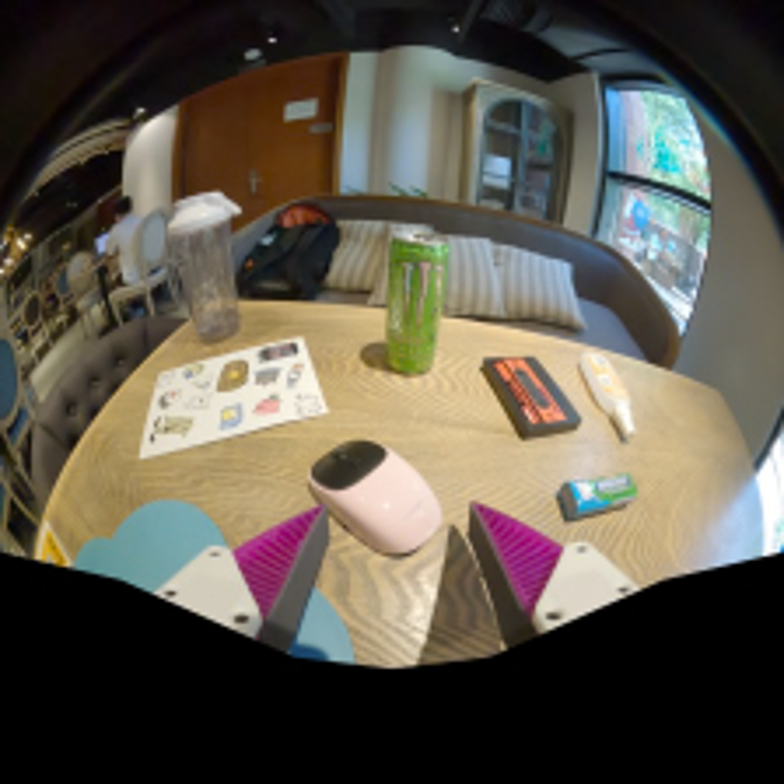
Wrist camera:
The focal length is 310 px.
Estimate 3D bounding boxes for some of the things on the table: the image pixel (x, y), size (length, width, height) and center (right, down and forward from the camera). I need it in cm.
pink computer mouse: [362, 484]; [9.1, 5.8, 3.4]; [-1.4, 7.5, 20.8] cm

